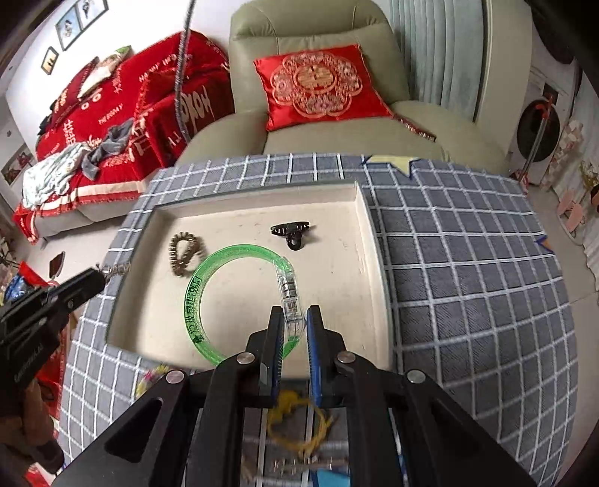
Where in the image can you see a checked cloth?
<468, 281>
How far away does the black clip at pixel <289, 230> sit from the point where this was shot? In mm, please. A rough figure will do. Digits only.
249
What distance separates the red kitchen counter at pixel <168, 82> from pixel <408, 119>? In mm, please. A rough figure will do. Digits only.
Not found.
Quick check: how far is pixel <471, 261> from pixel <444, 129>? In mm, please. A rough figure will do. Digits only.
540
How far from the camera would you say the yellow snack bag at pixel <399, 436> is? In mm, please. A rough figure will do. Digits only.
No yellow snack bag in this image.
Camera distance of pixel <295, 319>? In mm, please. A rough figure will do. Digits only.
122
